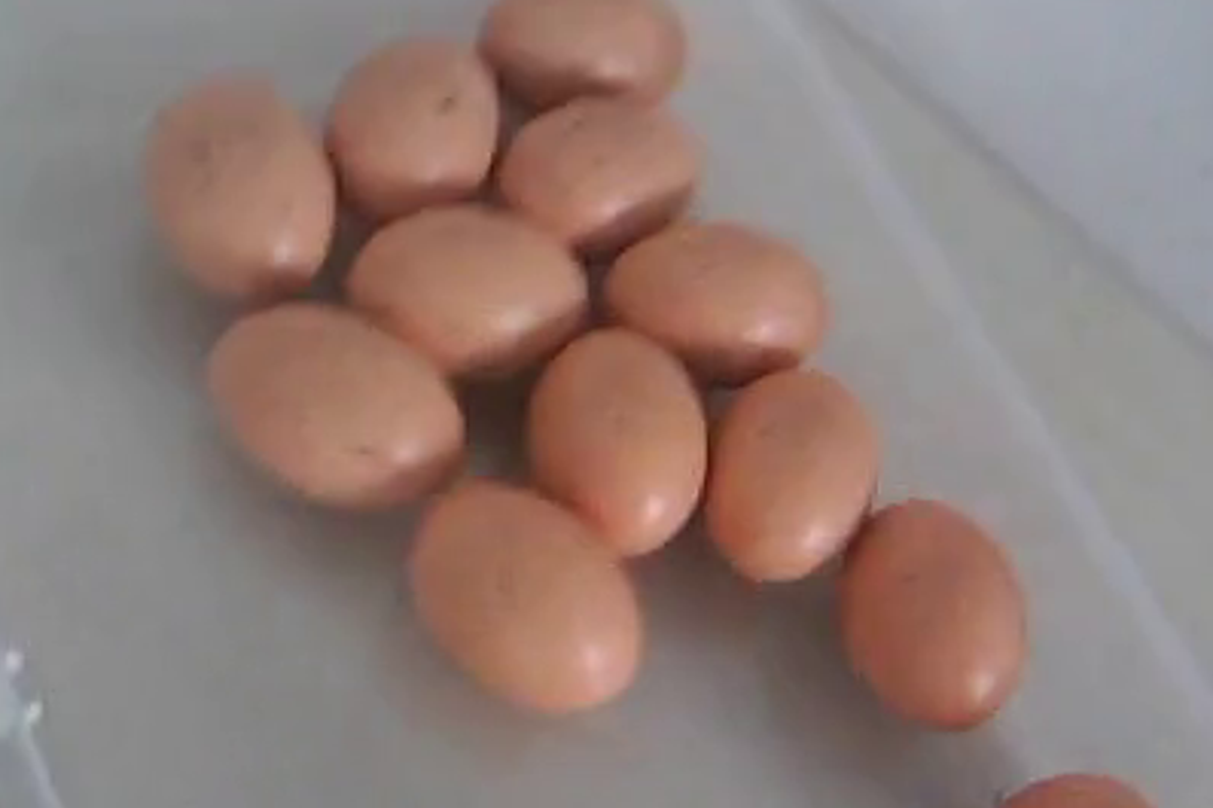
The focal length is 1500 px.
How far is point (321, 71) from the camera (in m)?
0.404
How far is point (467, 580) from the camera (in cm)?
30.6
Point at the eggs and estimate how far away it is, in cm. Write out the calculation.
Pixel: (528, 596)
Opposite edges: (432, 507), (620, 695)
Size in the image = √((620 - 432)² + (695 - 507)²) = 266 px
True size ≈ 5.6 cm
Depth = focal length · true size / size in the image = 1500 · 5.6 / 266 = 31.6 cm
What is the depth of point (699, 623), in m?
0.370
